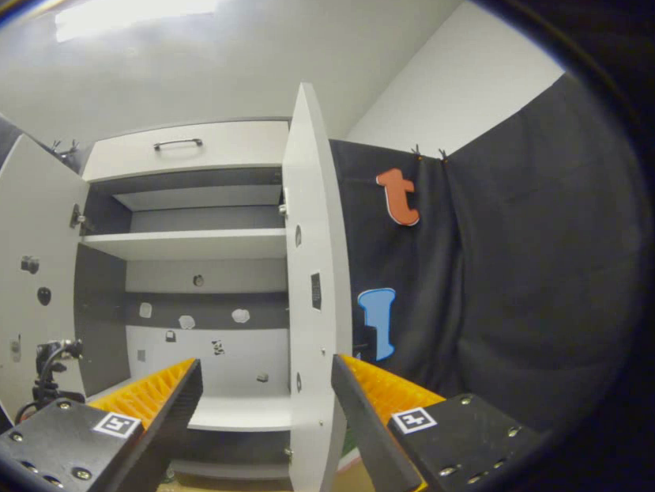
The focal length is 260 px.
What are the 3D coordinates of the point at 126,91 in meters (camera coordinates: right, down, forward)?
(-1.431, -1.440, 1.151)

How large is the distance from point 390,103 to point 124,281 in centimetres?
224.5

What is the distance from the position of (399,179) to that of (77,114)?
2.57 m

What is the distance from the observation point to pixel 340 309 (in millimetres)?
202

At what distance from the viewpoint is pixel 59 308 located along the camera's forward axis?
25.6 cm

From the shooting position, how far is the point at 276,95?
177.3 cm

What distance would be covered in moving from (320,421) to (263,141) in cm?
55.9

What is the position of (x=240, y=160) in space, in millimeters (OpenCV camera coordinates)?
(-166, -197, 461)

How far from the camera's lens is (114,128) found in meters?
1.50

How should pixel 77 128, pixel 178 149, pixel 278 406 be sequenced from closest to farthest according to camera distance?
1. pixel 178 149
2. pixel 278 406
3. pixel 77 128

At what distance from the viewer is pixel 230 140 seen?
47.4 cm

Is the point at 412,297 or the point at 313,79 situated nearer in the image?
the point at 412,297

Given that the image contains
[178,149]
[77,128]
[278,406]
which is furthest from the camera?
[77,128]

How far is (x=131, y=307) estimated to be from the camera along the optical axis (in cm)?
54.3

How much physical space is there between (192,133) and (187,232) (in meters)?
0.27

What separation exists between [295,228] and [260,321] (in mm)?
416

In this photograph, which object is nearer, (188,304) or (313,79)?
(188,304)

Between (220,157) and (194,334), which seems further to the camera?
(194,334)

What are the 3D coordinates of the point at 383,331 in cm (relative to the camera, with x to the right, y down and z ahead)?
(20.9, 33.1, 83.0)

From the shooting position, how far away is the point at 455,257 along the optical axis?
3.211ft

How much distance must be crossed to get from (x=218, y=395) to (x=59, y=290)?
0.53 meters

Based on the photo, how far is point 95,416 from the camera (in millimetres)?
41

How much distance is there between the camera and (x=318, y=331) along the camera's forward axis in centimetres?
24.7
